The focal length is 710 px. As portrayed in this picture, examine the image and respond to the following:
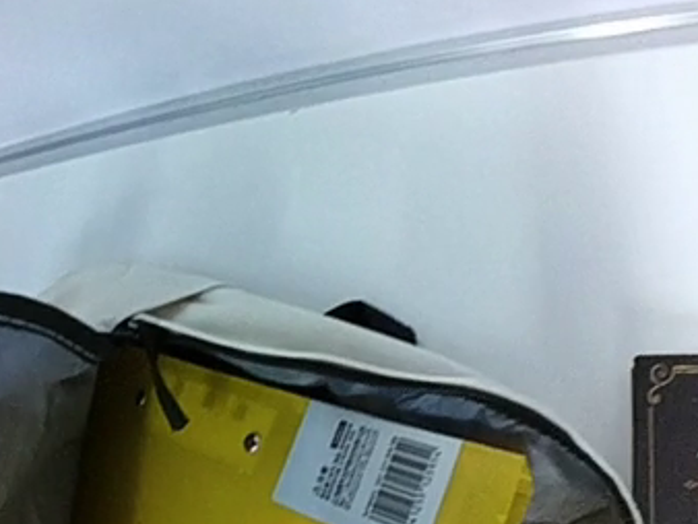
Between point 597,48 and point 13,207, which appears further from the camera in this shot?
point 13,207

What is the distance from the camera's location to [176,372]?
32.8 centimetres

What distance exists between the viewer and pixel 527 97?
0.409 m

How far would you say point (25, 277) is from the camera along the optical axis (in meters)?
0.507

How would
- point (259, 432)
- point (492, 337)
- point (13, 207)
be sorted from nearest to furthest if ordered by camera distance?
point (259, 432) < point (492, 337) < point (13, 207)

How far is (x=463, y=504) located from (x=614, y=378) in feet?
0.446

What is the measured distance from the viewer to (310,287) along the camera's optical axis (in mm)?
406

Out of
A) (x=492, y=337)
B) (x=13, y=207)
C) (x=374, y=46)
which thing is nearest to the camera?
(x=492, y=337)

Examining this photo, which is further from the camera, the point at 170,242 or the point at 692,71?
the point at 170,242

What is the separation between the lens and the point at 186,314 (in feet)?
0.945

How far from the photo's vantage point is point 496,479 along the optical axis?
21.7 centimetres

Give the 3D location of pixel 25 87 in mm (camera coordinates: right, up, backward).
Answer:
(-269, 148, -543)

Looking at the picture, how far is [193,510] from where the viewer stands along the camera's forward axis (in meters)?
0.286

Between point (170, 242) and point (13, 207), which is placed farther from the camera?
point (13, 207)

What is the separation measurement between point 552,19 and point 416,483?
335 mm

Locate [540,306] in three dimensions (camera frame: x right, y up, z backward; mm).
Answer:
(96, -22, -350)

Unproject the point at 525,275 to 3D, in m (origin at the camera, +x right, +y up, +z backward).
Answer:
(0.091, -0.007, -0.360)

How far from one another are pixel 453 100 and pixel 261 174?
0.132 metres

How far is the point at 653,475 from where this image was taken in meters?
0.281

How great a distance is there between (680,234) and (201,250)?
0.287 metres

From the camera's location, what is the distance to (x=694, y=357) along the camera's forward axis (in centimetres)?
29.6

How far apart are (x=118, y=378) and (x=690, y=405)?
0.277 metres

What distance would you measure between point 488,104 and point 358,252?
0.120 metres
